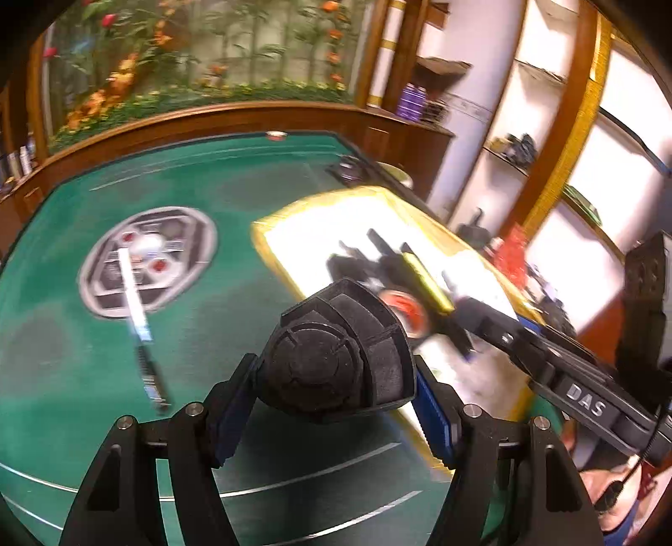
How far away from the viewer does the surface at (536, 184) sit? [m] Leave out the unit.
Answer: 0.786
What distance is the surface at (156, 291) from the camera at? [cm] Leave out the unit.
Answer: 21.5
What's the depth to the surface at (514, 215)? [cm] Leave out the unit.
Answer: 93.5
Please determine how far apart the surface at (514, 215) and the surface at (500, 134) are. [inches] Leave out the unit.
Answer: 15.4
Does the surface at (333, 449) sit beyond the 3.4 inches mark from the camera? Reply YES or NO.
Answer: YES.
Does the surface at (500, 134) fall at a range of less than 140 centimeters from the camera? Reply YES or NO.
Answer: YES.
